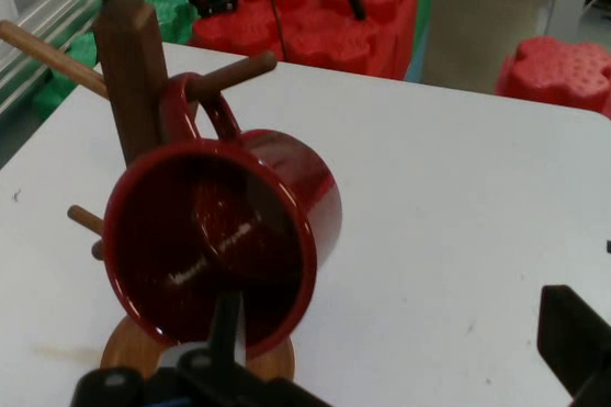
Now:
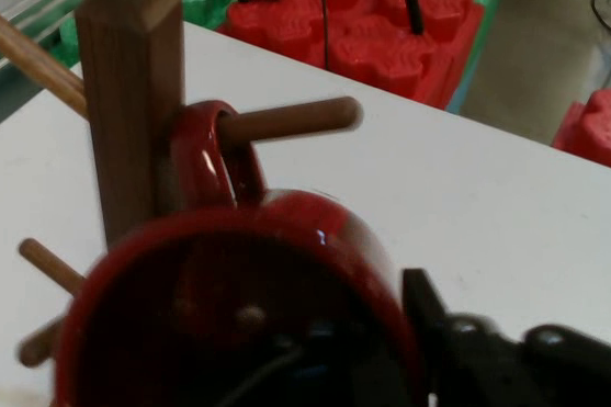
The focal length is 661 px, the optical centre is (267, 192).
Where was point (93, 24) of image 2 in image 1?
[105, 33]
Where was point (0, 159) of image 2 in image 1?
[24, 179]
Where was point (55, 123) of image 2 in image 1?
[63, 143]
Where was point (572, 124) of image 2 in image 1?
[506, 74]
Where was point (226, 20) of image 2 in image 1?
[193, 35]
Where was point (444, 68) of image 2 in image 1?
[390, 45]
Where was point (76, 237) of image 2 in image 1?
hidden
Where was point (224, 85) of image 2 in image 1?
hidden
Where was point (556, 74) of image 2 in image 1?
[507, 36]
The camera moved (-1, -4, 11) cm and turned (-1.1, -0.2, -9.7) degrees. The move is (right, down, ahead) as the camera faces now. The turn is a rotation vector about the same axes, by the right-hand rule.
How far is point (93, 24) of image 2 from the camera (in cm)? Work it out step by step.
Match in image 1: (105, 33)
Lens distortion: small
Without the rotation = (105, 33) rotated by (1.1, 0.2, 9.7) degrees = (137, -5)
Shift in x = 137 − 93 = 44 px
Pixels from centre = 137 − 267 = -130 px
Depth = (focal length × move right − pixels from centre × move ahead) ÷ shift = (661 × (-1) − (-130) × 11) ÷ 44 = (-661 − (-1430)) ÷ 44 = 769 ÷ 44 = 17.5 cm
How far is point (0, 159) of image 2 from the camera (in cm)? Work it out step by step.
Match in image 1: (24, 179)
Lens distortion: small
Without the rotation = (24, 179) rotated by (1.1, 0.2, 9.7) degrees = (33, 126)
Shift in x = 33 − 0 = 33 px
Pixels from centre = 33 − 267 = -234 px
Depth = (focal length × move right − pixels from centre × move ahead) ÷ shift = (661 × (-1) − (-234) × 11) ÷ 33 = (-661 − (-2574)) ÷ 33 = 1913 ÷ 33 = 58.0 cm
